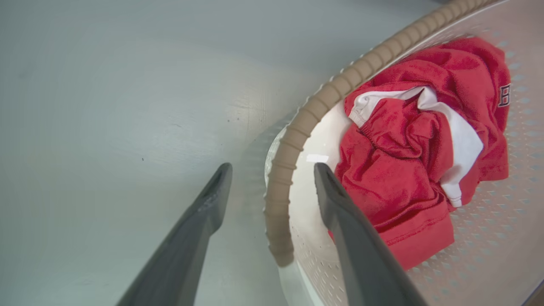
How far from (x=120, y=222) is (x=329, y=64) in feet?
0.884

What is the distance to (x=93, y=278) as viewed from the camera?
0.200 metres

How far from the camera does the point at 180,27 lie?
195 millimetres

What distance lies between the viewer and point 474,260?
0.617 feet

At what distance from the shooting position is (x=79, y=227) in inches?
7.66

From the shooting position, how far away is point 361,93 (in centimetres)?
18.3

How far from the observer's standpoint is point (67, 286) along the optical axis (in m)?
0.195

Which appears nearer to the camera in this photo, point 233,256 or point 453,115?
point 453,115

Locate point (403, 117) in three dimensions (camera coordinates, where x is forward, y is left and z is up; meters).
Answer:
(0.179, -0.115, 0.028)

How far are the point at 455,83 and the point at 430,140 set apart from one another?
52 millimetres

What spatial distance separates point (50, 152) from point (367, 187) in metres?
0.288

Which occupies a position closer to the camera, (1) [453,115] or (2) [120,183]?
(1) [453,115]

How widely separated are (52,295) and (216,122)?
238 mm

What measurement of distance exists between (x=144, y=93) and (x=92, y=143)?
2.66 inches

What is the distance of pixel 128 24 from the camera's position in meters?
0.186

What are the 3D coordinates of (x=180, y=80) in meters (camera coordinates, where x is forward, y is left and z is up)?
(0.200, 0.088, 0.066)

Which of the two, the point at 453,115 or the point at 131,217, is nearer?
the point at 453,115

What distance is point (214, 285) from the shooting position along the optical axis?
21.9 centimetres

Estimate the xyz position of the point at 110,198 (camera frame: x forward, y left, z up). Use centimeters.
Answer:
(19.7, 15.6, -4.8)

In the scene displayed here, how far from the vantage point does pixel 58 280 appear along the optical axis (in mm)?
193

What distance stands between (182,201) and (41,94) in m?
0.161
